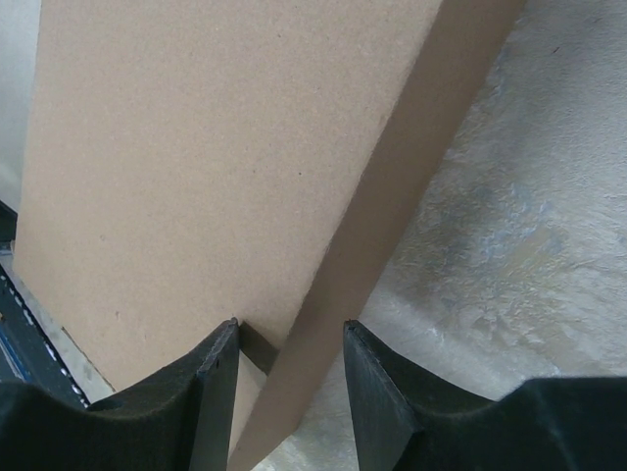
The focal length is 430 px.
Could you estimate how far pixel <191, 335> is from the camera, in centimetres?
16.1cm
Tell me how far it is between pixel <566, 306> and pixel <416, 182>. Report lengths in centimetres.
6.6cm
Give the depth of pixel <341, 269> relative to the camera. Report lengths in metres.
0.144m
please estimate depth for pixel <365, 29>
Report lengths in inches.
4.4in
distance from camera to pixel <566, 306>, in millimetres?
148mm
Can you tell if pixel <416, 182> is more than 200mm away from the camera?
No
